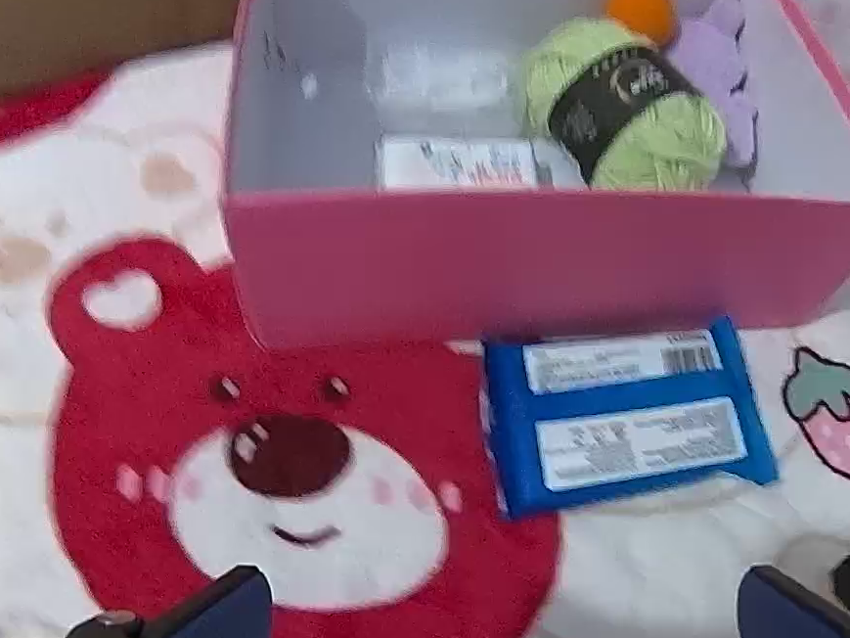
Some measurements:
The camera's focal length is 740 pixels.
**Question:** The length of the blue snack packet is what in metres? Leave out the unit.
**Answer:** 0.126

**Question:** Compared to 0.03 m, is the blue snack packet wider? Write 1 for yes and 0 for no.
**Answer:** 1

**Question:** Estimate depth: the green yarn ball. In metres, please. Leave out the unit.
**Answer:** 0.330

